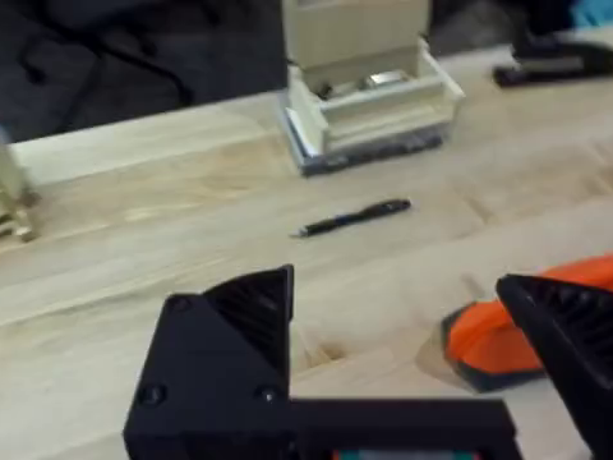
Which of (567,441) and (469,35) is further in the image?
(469,35)

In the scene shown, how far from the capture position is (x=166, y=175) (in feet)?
1.794

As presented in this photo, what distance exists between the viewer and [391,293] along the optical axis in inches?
18.46

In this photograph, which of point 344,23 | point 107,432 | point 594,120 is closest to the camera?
point 107,432

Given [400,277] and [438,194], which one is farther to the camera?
[438,194]

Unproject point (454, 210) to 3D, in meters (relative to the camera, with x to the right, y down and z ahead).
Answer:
(0.164, -0.022, 0.525)

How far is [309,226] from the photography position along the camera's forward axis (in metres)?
0.507

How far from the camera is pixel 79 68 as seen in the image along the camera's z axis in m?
1.897

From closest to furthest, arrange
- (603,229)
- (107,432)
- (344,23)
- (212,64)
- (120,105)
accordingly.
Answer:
(107,432)
(603,229)
(344,23)
(120,105)
(212,64)

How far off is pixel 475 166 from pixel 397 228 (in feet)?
0.441

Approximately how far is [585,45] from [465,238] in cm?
38.2

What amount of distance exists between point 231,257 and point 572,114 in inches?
18.63

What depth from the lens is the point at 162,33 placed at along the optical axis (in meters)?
2.065

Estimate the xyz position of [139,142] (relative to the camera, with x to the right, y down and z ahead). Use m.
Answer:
(-0.207, -0.109, 0.574)

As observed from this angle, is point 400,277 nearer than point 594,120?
Yes

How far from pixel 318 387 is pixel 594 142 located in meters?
0.456

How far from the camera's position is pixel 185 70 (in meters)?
1.933

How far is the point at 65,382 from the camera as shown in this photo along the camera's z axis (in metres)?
0.416

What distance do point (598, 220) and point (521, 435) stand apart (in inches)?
10.21

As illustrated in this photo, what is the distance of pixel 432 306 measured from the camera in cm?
46.2

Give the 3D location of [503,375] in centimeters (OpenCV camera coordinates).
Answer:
(17.9, 13.2, 42.7)

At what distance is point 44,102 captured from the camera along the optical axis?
5.847 feet

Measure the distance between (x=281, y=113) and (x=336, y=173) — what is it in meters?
0.117
